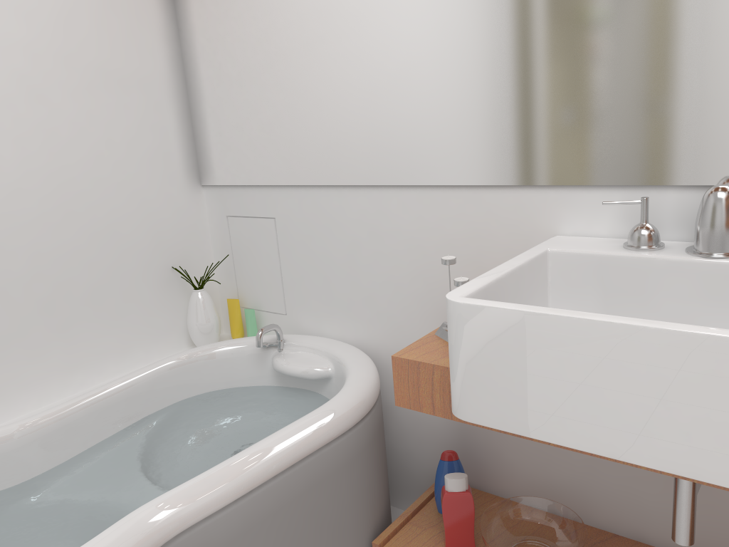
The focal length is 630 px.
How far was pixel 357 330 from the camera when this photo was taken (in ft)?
6.40

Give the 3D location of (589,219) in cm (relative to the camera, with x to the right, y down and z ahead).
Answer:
(51, -12, 143)

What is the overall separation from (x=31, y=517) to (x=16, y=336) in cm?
57

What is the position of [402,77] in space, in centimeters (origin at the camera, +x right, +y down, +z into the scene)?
(10, -51, 163)

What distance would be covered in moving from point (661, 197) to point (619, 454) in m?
0.63

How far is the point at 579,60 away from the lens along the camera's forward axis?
4.44 feet

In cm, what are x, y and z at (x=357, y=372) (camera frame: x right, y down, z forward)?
(-2, 27, 170)

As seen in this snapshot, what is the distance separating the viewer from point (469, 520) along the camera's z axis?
1543mm

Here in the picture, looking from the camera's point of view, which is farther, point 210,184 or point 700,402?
point 210,184

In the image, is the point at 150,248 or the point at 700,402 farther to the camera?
the point at 150,248

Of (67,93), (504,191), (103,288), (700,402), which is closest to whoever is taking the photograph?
(700,402)

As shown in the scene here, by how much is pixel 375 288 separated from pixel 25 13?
1.22 m

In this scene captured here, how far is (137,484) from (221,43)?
4.35ft

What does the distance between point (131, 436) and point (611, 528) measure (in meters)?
1.28

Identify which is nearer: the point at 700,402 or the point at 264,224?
the point at 700,402

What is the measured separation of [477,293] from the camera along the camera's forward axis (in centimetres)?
112

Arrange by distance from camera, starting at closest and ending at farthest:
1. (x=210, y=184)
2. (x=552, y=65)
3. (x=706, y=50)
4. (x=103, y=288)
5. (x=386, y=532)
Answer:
1. (x=706, y=50)
2. (x=552, y=65)
3. (x=386, y=532)
4. (x=103, y=288)
5. (x=210, y=184)

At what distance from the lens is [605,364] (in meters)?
0.92

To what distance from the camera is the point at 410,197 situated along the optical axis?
1712mm

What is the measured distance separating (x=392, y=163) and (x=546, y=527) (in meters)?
1.02

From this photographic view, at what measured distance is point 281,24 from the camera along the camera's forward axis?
183 centimetres

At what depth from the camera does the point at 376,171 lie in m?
1.75

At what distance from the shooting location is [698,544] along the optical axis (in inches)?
57.6
